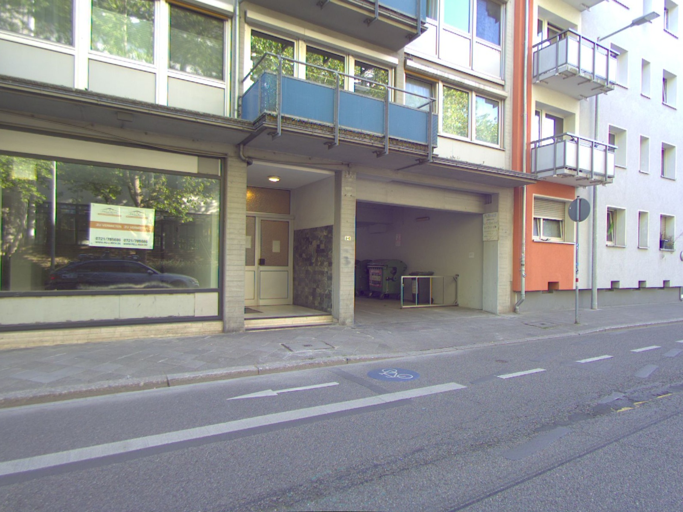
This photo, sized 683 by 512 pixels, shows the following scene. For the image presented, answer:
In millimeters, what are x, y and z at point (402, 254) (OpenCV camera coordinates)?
(2316, -45, 15991)

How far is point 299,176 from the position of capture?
10252 millimetres

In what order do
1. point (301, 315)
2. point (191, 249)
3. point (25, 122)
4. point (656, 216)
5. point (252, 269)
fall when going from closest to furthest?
point (25, 122), point (301, 315), point (191, 249), point (252, 269), point (656, 216)

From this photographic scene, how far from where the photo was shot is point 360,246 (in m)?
18.5

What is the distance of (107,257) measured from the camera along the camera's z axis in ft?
63.5

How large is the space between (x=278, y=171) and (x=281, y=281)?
3.09 meters

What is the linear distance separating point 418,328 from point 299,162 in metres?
4.30

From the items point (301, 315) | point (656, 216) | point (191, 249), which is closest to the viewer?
point (301, 315)

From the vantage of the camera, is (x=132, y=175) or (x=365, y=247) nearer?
(x=132, y=175)

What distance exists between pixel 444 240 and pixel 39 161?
11111 mm

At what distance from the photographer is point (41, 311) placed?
673 cm

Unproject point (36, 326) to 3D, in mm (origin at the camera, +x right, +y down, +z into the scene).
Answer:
(-4884, 1079, 6676)

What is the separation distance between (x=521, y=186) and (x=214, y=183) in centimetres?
867

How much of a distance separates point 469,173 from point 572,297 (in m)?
6.47

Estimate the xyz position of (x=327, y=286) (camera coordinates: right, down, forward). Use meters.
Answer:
(-0.32, 0.68, 9.76)

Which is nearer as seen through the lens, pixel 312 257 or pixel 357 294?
pixel 312 257

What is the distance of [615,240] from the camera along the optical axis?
609 inches

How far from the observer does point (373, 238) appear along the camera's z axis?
57.8 ft

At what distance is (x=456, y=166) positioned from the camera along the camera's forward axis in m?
10.1

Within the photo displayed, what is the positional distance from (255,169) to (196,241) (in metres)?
2.10

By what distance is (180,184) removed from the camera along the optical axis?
9.17m

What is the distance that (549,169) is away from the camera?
11.9 metres

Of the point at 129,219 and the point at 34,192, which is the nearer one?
the point at 129,219
